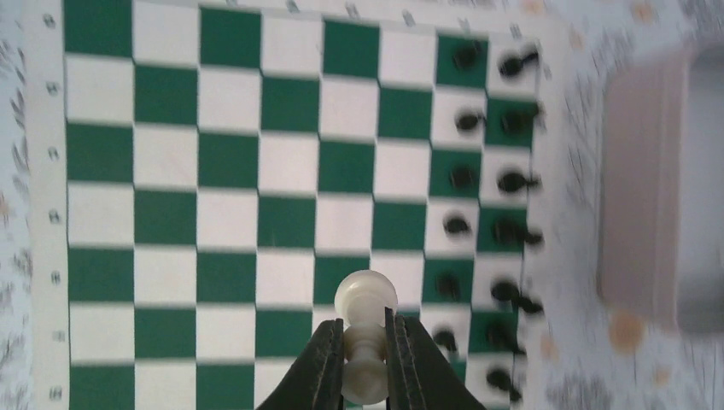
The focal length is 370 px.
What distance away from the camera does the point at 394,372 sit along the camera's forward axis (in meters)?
0.063

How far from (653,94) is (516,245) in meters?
0.125

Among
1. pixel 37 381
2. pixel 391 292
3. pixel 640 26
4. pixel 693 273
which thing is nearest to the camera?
pixel 391 292

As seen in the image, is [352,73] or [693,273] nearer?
[352,73]

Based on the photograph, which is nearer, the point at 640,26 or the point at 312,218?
the point at 312,218

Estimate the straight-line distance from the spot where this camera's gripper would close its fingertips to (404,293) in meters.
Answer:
0.159

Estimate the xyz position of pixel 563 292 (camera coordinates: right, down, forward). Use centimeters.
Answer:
(14.8, 6.2, 26.9)

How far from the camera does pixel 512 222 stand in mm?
255

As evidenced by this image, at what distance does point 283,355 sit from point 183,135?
15.5 centimetres

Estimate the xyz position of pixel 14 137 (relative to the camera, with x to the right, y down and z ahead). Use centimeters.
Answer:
(-20.4, -4.1, 21.2)

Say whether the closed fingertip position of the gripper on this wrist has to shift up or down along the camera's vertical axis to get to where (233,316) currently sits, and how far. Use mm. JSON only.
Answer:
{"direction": "down", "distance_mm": 36}

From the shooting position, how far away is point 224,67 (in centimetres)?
22.3

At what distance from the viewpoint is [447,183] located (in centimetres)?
24.8

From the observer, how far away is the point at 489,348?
0.263m

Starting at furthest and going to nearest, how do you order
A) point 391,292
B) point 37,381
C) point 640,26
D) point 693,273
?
point 693,273 > point 640,26 > point 37,381 > point 391,292

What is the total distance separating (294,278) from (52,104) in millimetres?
175

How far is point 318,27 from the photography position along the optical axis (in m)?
0.228

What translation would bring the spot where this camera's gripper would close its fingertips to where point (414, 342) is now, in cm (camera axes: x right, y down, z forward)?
(0.9, -0.6, -2.0)

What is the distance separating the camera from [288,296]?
0.240m

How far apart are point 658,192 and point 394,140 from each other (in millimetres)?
166

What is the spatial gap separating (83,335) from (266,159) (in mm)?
157

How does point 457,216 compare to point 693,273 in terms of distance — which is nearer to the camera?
point 457,216

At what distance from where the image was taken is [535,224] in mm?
260

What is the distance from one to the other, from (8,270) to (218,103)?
0.160 m

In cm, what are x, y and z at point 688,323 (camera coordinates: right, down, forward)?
(22.0, 7.8, 24.5)

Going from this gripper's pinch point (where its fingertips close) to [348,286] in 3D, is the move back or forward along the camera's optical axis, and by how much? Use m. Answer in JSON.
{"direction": "forward", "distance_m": 0.020}

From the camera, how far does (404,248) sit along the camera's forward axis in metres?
0.248
